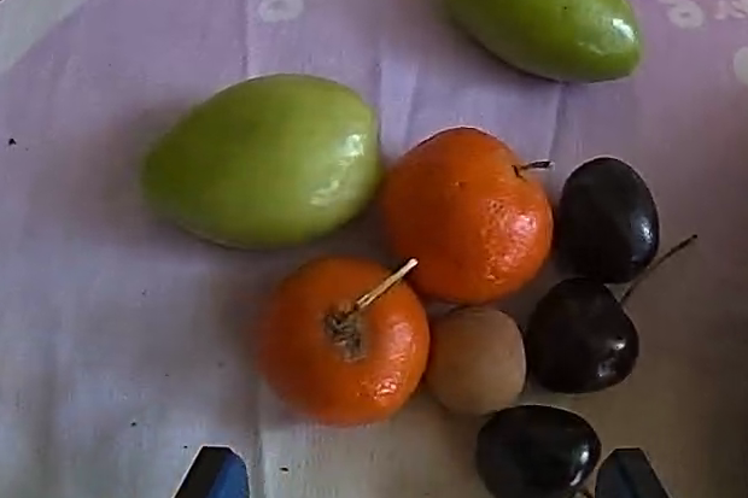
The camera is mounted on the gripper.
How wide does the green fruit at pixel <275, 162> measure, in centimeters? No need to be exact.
About 4cm

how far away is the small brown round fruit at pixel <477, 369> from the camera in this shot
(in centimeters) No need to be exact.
About 17cm

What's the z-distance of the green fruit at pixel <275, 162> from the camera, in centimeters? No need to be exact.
About 15cm

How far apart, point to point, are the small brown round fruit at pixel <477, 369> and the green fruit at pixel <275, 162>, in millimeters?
About 64mm

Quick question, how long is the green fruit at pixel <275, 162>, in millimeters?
About 54mm

